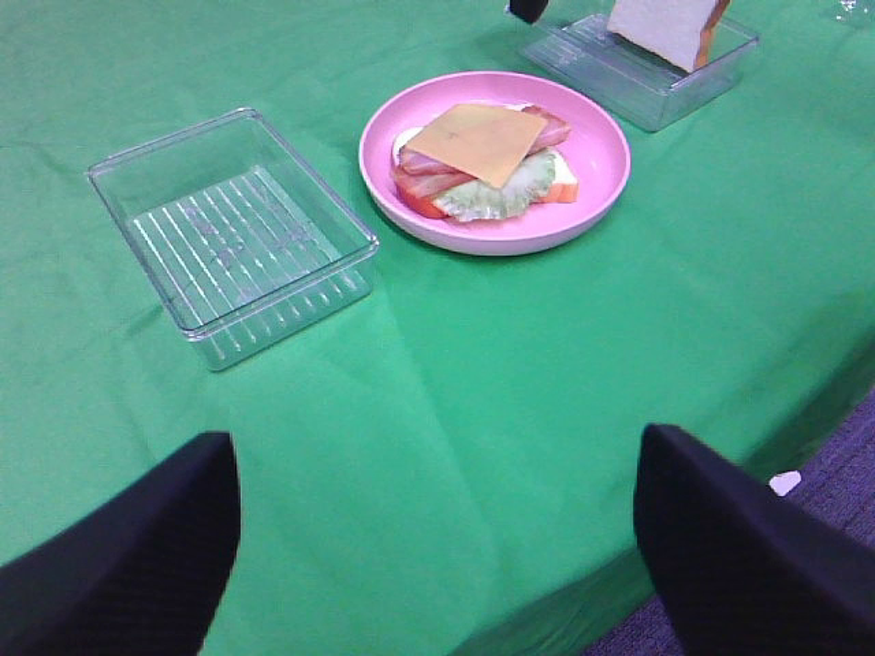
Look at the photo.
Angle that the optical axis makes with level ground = 52°
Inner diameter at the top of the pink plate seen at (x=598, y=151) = 0.192 m
